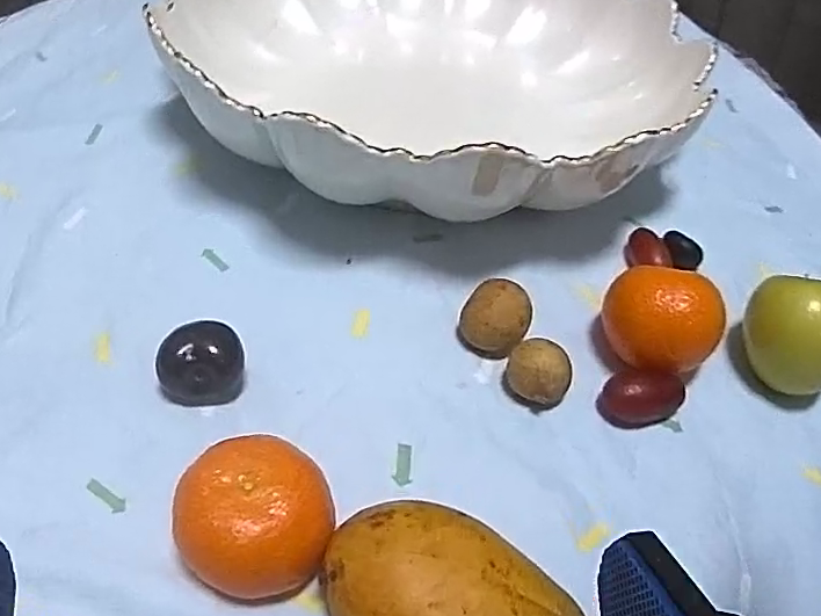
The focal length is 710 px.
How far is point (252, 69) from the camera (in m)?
0.373
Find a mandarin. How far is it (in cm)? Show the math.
Pixel: (254, 515)
Edges: (253, 434), (253, 602)
Size in pixels = 602 - 434 = 168 px
Actual size ~ 4.5 cm
Depth = focal length * actual size / size in pixels = 710 * 4.5 / 168 = 19.0 cm
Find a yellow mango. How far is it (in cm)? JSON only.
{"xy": [455, 606], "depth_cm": 15.7}
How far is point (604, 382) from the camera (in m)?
0.244
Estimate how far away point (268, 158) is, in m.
0.283
